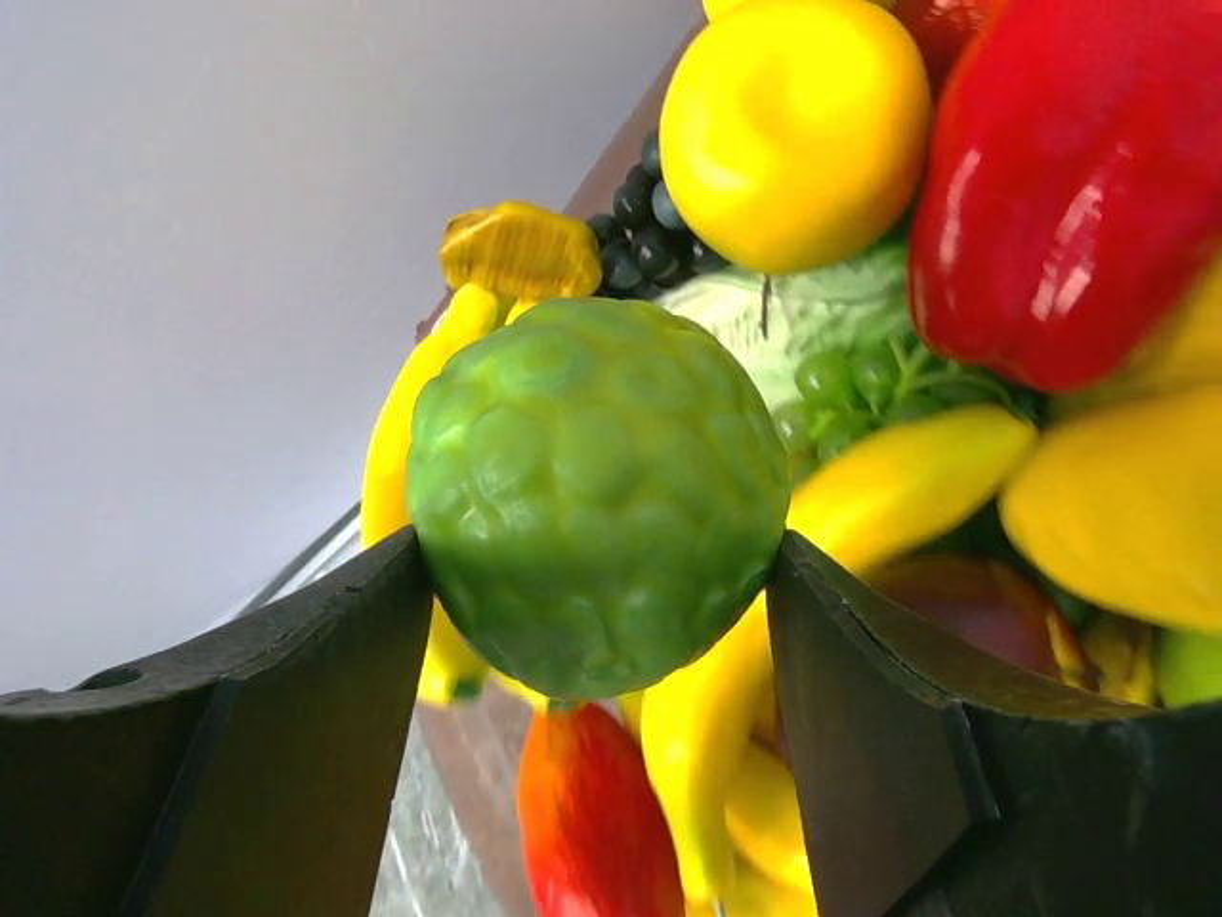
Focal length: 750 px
Question: Suppose the wrist-camera picture is spun 180 degrees. Of the green fruit seen at (x=600, y=476) or the red pepper seen at (x=1066, y=224), which ends up closer to the image's bottom?
a) the red pepper
b) the green fruit
Answer: a)

Question: If the wrist camera were rolled a full turn about its viewing axis before the shot, which side of the green fruit seen at (x=600, y=476) would the red pepper seen at (x=1066, y=224) appear on, left or right?
a) right
b) left
Answer: a)

Question: If a pointer landed on the green fruit seen at (x=600, y=476) when it was meant for the red pepper seen at (x=1066, y=224), which direction would correct it, left or right?
a) right
b) left
Answer: a)

